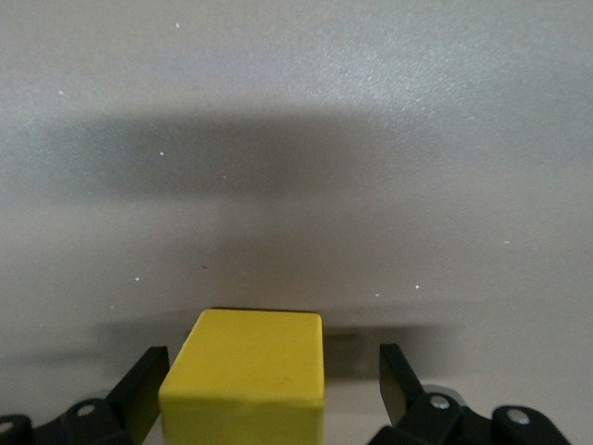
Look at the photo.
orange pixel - No orange in view.
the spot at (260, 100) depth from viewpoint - 13.2 centimetres.
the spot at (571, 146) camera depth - 13.2 centimetres.
